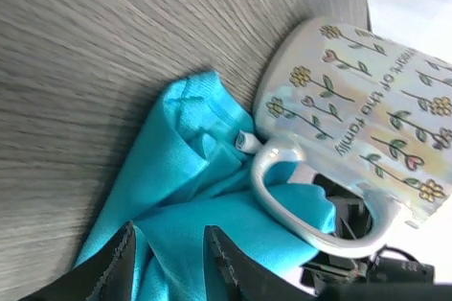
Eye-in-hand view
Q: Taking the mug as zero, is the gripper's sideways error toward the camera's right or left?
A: left
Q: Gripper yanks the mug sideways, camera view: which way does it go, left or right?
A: left
